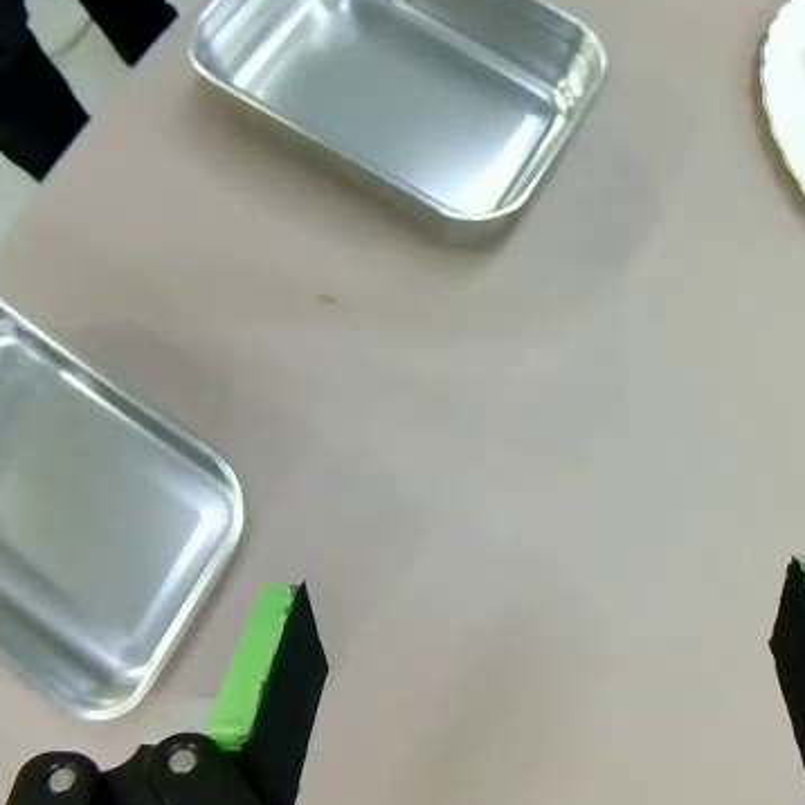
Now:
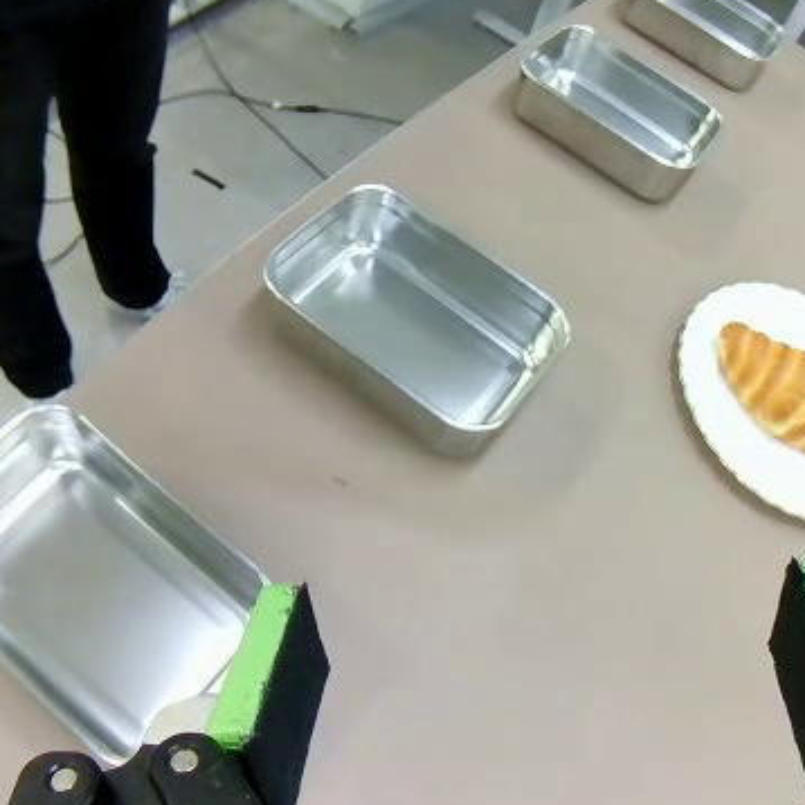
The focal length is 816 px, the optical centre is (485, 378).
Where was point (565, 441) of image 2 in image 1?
[618, 204]
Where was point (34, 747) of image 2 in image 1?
[24, 680]
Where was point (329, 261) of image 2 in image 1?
[289, 11]
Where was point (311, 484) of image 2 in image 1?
[292, 307]
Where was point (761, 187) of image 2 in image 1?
out of view
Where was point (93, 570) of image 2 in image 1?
[50, 462]
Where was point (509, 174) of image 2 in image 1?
out of view
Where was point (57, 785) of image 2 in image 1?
on the gripper
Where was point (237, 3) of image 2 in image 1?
out of view
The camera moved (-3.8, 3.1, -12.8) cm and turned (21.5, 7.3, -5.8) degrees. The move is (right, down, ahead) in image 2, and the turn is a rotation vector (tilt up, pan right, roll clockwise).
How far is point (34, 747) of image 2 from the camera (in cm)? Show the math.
In image 1: (24, 680)
Lens distortion: too large to triangulate
Depth ≈ 35.7 cm
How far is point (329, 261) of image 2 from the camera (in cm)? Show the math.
In image 1: (289, 11)
Lens distortion: too large to triangulate
Depth ≈ 56.5 cm
